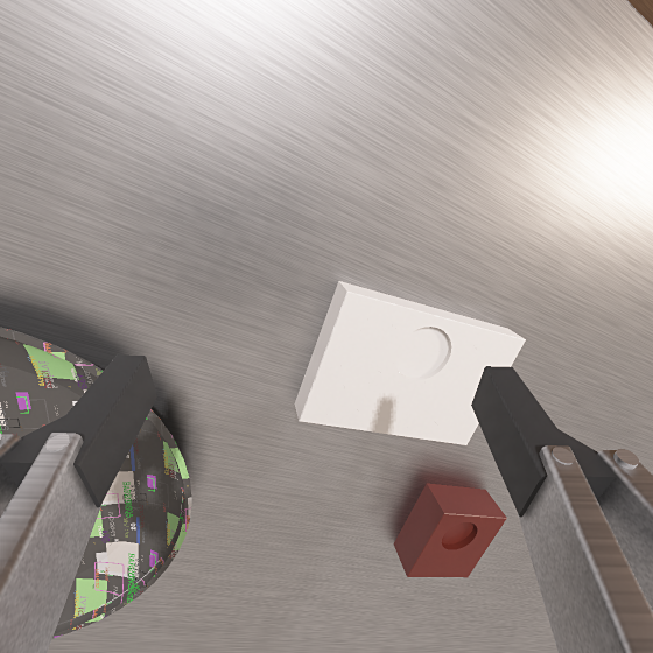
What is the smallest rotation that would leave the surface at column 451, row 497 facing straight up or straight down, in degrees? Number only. 90
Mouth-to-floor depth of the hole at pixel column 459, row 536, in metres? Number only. 0.005
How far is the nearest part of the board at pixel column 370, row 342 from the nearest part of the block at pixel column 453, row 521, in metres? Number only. 0.051
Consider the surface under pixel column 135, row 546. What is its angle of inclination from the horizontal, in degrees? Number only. 21
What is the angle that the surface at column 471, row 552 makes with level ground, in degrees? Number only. 0
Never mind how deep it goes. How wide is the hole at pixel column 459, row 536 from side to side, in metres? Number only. 0.029
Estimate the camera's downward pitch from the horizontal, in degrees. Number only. 63
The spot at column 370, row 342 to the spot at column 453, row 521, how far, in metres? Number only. 0.160
